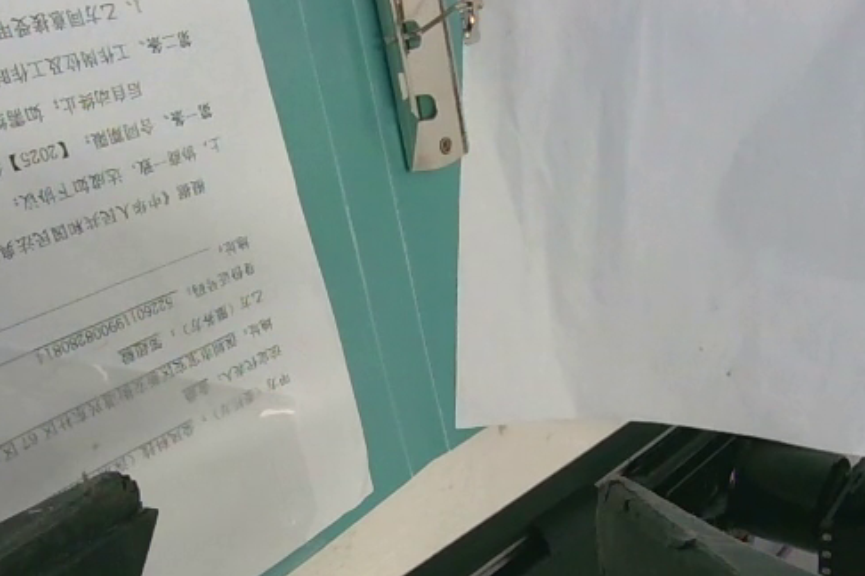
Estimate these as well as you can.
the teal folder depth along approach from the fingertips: 12.6 centimeters
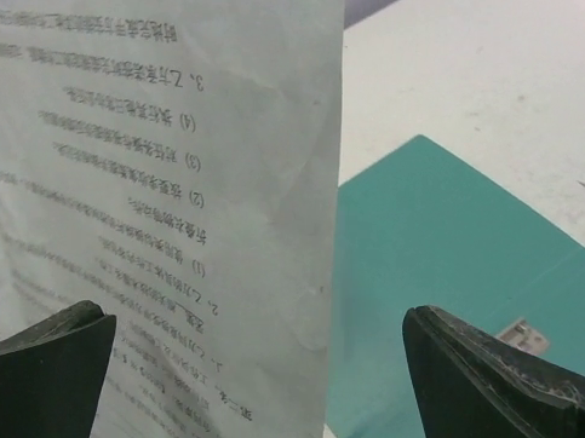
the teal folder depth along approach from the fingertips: 27.8 centimeters
